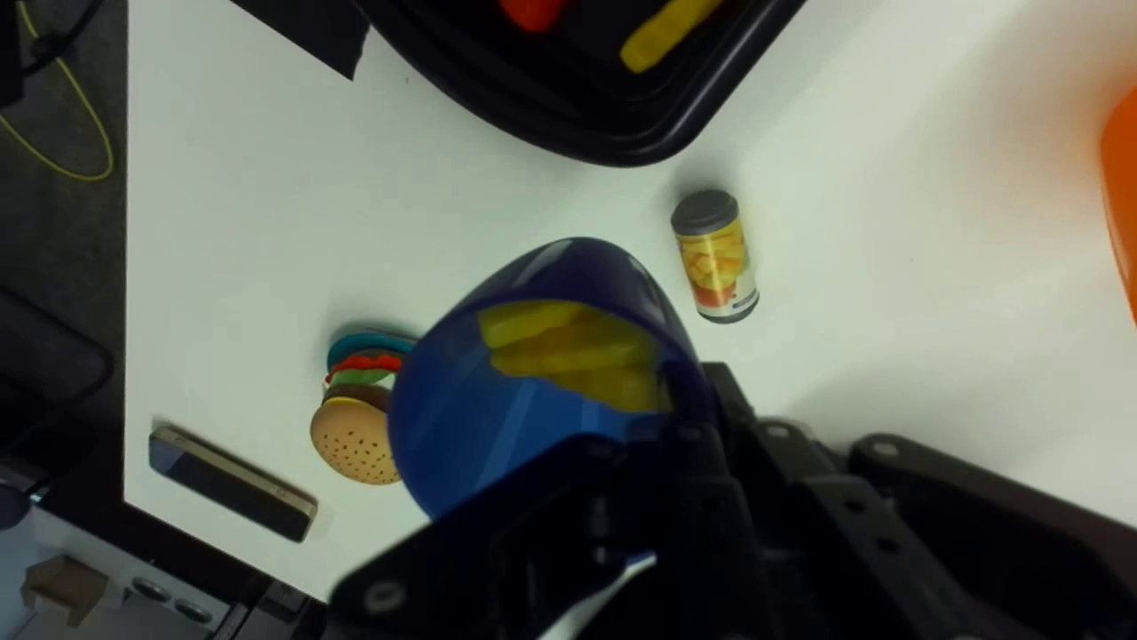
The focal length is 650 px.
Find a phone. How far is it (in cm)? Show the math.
Location: (233, 485)
Endpoints: (148, 440), (311, 523)
Size in the image = √((311 − 148)² + (523 − 440)²) = 183 px
Real size ≈ 14.6 cm
Distance from the camera = focal length × real size ÷ size in the image = 650 × 14.6 ÷ 183 = 51.9 cm
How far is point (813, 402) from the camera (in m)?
0.34
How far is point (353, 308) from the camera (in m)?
0.38
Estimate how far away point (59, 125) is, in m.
1.42
